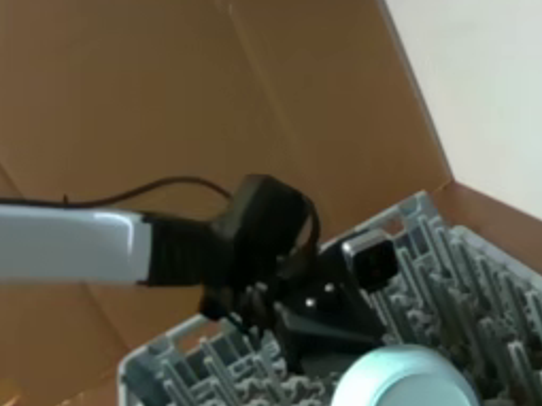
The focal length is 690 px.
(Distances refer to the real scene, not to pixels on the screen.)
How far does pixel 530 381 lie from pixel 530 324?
0.267 ft

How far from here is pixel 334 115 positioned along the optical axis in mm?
1079

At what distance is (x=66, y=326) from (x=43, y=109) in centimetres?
32.6

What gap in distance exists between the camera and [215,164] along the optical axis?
1.06 metres

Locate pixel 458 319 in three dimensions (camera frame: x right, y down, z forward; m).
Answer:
(0.214, 0.134, 0.764)

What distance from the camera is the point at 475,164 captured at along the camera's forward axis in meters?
1.05

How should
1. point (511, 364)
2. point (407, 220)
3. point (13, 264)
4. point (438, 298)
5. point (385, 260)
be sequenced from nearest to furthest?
point (13, 264) → point (385, 260) → point (511, 364) → point (438, 298) → point (407, 220)

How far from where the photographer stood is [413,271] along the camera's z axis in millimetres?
872

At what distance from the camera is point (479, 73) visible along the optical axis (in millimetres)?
904

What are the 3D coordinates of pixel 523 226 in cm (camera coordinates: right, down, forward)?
(35.7, 3.2, 93.7)

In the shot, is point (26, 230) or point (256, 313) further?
point (256, 313)

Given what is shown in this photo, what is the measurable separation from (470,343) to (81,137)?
0.61 m

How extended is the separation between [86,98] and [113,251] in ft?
1.66

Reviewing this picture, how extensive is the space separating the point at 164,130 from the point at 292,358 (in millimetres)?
550

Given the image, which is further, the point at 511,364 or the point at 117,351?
the point at 117,351

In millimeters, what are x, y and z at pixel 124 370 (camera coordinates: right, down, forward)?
(-181, 211, 883)

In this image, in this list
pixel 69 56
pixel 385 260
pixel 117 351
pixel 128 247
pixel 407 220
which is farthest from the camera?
pixel 117 351

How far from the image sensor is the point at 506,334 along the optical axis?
695 millimetres

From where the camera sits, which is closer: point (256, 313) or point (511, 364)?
point (256, 313)

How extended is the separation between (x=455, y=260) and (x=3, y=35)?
0.66m

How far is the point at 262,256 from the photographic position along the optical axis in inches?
24.48

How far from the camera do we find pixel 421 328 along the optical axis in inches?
31.00

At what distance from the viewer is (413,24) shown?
102.6cm
